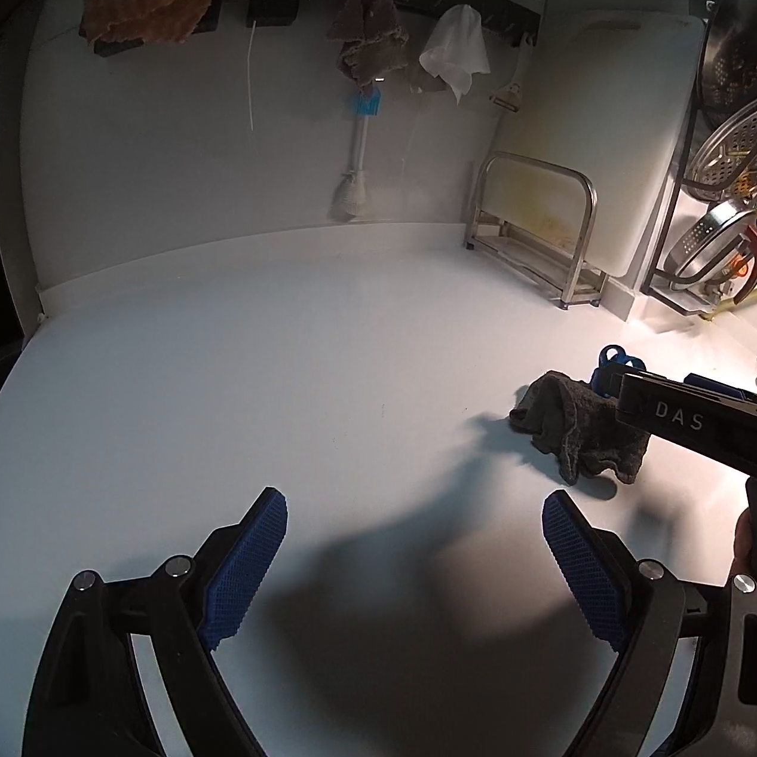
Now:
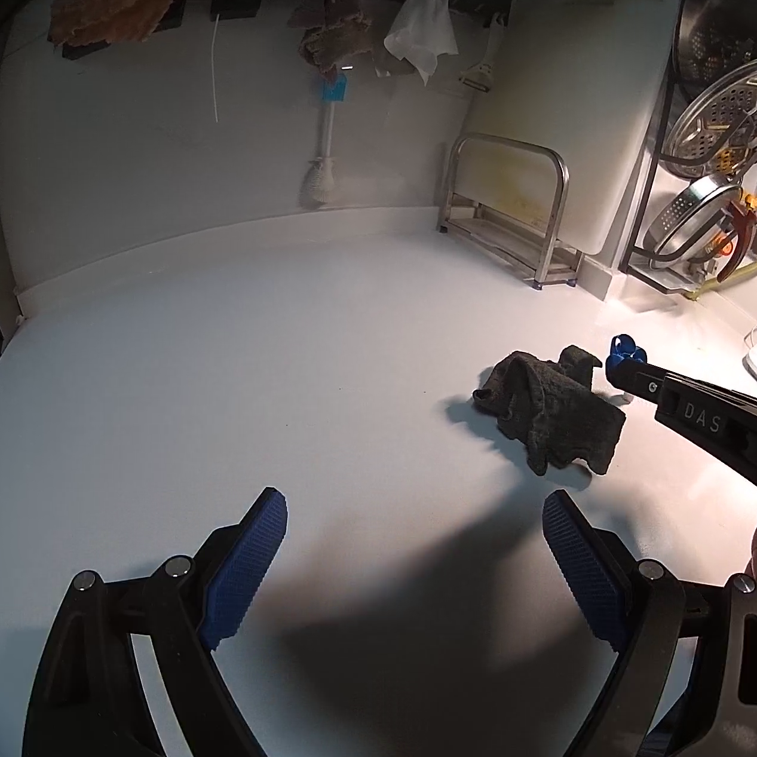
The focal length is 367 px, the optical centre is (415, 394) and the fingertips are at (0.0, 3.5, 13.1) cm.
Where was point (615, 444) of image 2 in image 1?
[642, 456]
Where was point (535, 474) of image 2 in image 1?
[566, 483]
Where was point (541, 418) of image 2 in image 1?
[573, 432]
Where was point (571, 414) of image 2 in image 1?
[601, 428]
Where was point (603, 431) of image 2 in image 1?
[631, 444]
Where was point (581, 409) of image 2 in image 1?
[611, 423]
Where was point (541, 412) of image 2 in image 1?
[573, 427]
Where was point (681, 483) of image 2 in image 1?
[700, 492]
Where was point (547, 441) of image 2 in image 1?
[578, 453]
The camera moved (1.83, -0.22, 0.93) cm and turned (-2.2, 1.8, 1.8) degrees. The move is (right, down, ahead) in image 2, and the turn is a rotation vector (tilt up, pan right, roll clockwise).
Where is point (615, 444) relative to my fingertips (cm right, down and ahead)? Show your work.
Match in image 1: (642, 456)
Lens distortion: too large to triangulate
Depth by eye ≈ 19.2 cm
Right of the camera ≈ 11.8 cm
Down from the camera ≈ 2.9 cm
From the fingertips = (right, down, depth) - fingertips = (11.8, 2.9, 19.2) - (0.0, 3.5, 13.1) = (11.8, -0.6, 6.1) cm
Between the fingers? no
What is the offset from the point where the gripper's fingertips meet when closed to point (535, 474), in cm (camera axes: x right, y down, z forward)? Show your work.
Match in image 1: (566, 483)
Lens distortion: too large to triangulate
Depth by eye ≈ 20.6 cm
Right of the camera ≈ 7.1 cm
Down from the camera ≈ 4.7 cm
From the fingertips = (right, down, depth) - fingertips = (7.1, 4.7, 20.6) - (0.0, 3.5, 13.1) = (7.1, 1.2, 7.5) cm
Between the fingers? no
